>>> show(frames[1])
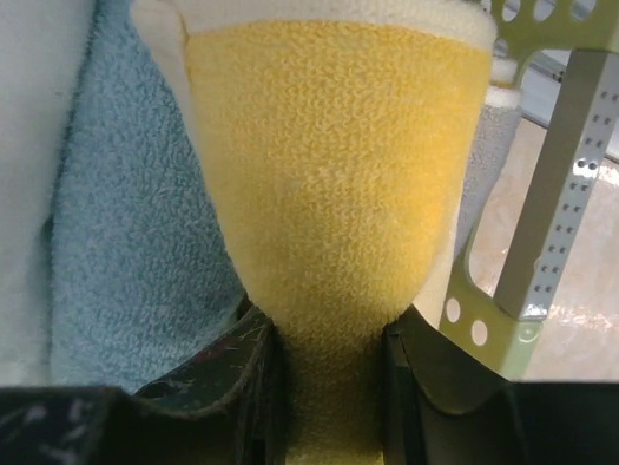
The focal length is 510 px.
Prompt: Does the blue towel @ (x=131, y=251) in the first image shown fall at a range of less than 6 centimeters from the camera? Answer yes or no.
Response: no

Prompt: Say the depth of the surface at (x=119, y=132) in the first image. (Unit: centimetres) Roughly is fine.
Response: 12 centimeters

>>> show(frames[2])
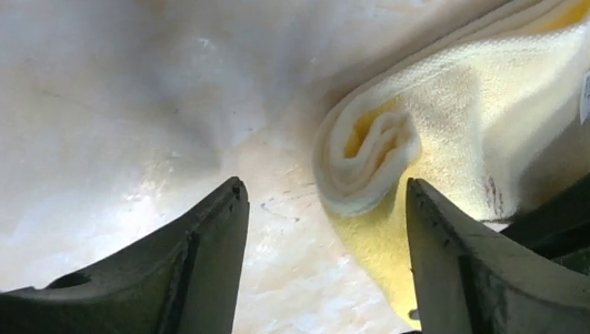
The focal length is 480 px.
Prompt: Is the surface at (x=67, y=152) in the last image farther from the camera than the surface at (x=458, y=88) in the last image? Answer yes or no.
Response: no

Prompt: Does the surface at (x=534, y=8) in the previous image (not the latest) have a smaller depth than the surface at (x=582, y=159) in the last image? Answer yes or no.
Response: yes

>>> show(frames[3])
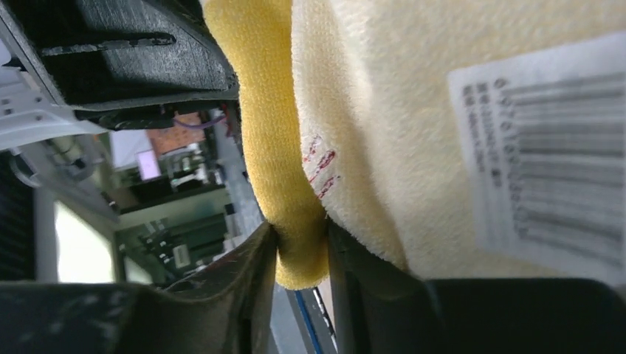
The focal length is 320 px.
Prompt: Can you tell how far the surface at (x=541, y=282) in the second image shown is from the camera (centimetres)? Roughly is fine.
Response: 7 centimeters

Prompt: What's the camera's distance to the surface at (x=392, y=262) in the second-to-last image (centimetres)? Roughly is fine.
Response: 17 centimeters

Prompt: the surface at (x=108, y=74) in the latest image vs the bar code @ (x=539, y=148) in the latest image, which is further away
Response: the surface at (x=108, y=74) in the latest image

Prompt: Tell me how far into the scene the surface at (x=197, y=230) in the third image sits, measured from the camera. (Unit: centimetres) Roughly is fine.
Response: 417 centimeters

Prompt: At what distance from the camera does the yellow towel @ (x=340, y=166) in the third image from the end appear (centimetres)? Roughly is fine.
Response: 9 centimeters

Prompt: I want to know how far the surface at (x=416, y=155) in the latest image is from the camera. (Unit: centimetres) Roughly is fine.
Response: 8 centimeters

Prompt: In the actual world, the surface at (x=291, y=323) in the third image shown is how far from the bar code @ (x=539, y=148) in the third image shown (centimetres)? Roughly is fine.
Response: 36 centimeters

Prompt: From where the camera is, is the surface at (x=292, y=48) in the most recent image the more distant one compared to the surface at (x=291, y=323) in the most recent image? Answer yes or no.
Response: no

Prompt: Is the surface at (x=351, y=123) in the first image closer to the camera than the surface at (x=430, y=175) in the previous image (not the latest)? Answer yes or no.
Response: yes

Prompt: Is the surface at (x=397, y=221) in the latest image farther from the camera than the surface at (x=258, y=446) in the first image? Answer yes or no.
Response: yes

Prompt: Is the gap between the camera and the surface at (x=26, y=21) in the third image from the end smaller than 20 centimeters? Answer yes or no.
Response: yes

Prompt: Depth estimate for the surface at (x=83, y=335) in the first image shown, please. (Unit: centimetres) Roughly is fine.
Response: 13 centimeters

